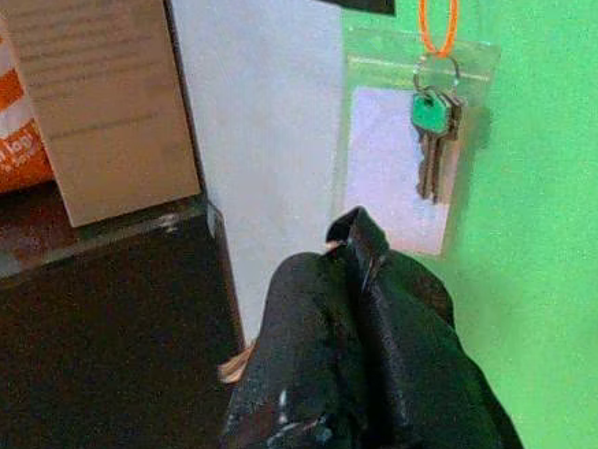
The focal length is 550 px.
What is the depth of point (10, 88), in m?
0.67
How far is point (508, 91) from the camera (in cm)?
21.9
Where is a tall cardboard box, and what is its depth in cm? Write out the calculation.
Location: (84, 60)
Edge pixels: (18, 69), (169, 27)
Span in the image = sqrt((169 - 18)**2 + (69 - 27)**2) = 157 px
True span ~ 15.8 cm
Distance from the camera = focal length * true span / span in the image = 550 * 15.8 / 157 = 55.4 cm
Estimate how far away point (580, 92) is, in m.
0.19
